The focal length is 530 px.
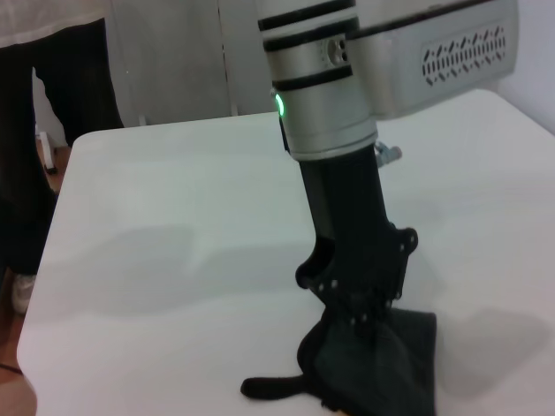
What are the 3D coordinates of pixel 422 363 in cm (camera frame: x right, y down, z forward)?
(10.2, 10.9, 37.7)

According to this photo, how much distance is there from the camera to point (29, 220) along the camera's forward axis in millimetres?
1353

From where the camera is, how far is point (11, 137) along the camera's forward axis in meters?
1.216

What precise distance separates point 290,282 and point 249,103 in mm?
1528

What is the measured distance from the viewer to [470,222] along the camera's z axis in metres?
0.516

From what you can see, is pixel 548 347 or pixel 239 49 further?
pixel 239 49

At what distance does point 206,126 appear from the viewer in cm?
71.5

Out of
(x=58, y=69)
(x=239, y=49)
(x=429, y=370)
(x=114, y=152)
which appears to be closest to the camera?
(x=429, y=370)

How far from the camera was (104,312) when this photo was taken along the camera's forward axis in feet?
1.456

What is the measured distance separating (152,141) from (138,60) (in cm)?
125.1

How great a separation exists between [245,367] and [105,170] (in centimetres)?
33.9

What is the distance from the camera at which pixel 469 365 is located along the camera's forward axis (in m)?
0.383

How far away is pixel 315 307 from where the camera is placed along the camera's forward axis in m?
0.435

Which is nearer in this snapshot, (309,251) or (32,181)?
(309,251)

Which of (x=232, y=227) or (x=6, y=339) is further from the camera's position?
(x=6, y=339)

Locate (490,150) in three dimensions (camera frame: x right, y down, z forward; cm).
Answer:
(24.7, -6.7, 62.3)

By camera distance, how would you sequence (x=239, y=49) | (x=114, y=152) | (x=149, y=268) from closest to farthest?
(x=149, y=268) < (x=114, y=152) < (x=239, y=49)

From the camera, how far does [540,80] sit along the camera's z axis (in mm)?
677

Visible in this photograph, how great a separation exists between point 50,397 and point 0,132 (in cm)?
97.4

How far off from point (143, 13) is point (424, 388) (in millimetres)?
1647

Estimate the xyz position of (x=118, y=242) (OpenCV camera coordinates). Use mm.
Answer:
(-153, 33, 519)

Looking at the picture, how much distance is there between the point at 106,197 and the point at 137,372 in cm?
24.7

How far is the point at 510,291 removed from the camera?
17.34 inches
